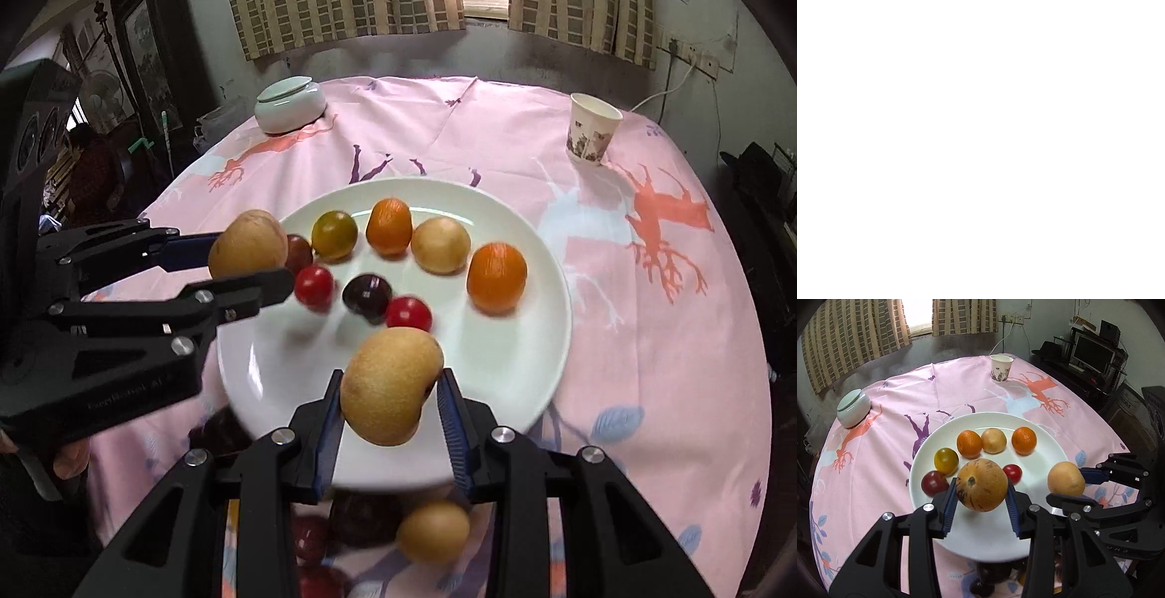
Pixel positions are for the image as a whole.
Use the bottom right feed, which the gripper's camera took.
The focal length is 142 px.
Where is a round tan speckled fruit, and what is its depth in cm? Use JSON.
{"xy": [982, 485], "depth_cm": 9.4}
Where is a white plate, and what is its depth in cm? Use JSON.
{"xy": [1048, 449], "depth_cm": 24.0}
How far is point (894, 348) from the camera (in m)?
0.616
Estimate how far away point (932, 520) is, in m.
0.070
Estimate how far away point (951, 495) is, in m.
0.093
